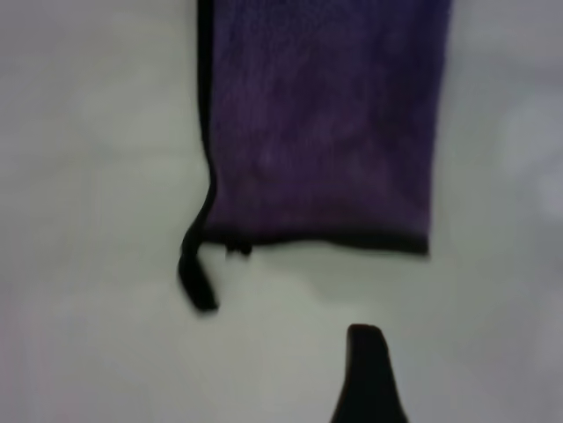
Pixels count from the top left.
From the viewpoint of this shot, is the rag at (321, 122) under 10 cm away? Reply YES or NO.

NO

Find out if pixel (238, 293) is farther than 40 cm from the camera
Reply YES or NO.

NO

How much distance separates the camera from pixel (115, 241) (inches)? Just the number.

10.6

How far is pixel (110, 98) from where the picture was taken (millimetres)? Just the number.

262

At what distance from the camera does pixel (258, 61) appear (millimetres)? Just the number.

248

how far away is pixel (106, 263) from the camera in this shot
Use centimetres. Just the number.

27.0

